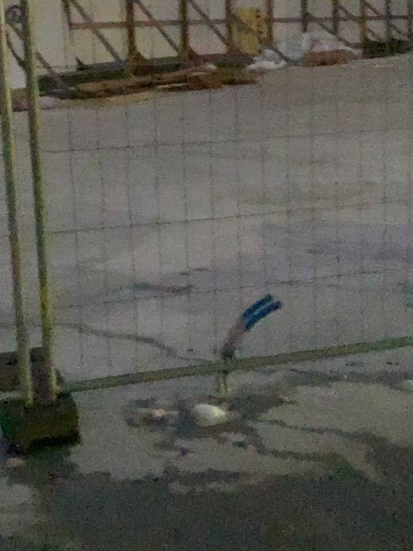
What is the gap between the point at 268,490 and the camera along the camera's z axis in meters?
3.09

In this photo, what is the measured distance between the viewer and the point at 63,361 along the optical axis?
13.4 ft

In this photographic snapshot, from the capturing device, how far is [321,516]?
2.93 metres

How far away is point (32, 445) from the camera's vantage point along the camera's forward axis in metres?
3.39

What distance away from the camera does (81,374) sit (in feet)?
13.1

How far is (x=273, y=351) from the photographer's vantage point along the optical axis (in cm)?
426

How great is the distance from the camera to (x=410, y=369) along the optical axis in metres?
4.04

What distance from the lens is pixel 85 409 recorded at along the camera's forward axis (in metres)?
3.70
